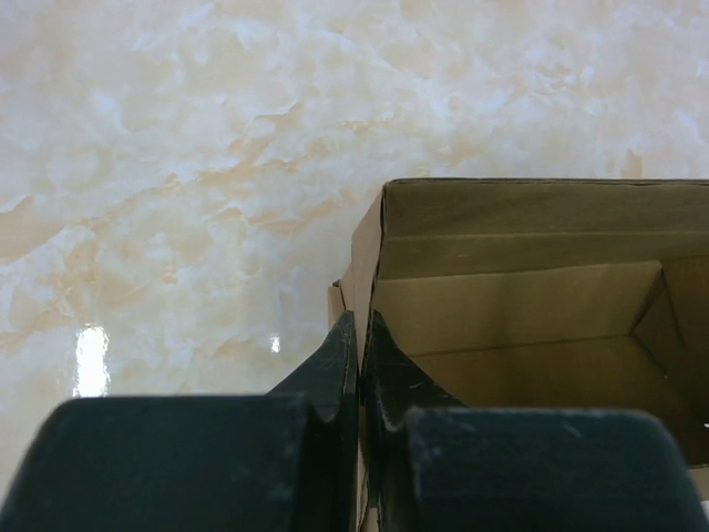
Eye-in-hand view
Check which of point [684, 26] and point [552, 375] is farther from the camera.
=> point [684, 26]
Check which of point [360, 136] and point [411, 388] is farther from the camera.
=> point [360, 136]
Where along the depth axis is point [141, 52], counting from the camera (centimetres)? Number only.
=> 23.6
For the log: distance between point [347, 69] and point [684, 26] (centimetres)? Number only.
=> 23.2
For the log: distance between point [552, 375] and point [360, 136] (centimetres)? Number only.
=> 17.0
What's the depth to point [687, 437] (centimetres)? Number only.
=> 21.7
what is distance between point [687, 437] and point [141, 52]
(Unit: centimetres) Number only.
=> 35.2
